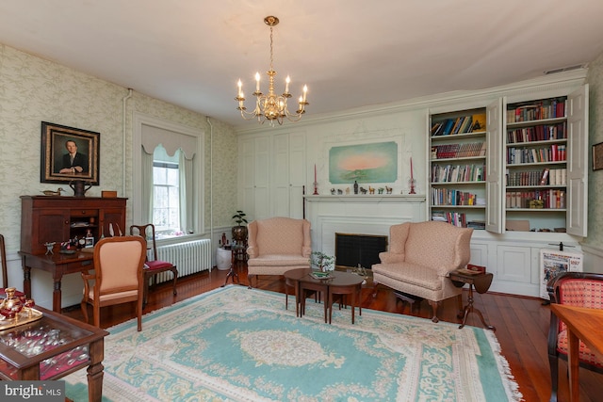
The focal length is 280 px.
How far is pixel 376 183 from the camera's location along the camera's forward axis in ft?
16.3

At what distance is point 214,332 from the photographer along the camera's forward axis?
2.79m

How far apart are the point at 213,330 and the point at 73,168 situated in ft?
8.92

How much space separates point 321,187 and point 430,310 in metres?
2.81

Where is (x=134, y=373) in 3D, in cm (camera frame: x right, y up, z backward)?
(-127, -131, -213)

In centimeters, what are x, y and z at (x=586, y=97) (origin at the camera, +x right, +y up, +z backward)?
(324, 118, -319)

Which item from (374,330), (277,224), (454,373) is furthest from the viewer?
(277,224)

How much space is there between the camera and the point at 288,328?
9.52 feet

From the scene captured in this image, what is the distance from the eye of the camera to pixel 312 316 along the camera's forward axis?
3195mm

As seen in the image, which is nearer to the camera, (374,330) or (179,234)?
(374,330)

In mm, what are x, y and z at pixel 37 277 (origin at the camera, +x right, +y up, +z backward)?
(-3043, -879, -3227)

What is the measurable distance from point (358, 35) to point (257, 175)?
12.4ft

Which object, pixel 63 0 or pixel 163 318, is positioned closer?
pixel 63 0

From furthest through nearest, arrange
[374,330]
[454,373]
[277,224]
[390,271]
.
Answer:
[277,224]
[390,271]
[374,330]
[454,373]

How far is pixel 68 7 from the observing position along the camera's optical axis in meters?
2.36

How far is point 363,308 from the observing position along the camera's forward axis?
11.4 feet

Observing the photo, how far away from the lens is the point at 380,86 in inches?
158

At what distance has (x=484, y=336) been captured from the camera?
8.96ft

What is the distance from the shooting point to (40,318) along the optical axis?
1.88m

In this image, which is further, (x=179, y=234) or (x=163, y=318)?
(x=179, y=234)

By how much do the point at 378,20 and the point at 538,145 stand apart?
10.4 ft

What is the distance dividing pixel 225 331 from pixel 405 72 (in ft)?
12.1

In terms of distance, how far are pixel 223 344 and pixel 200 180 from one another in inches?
137
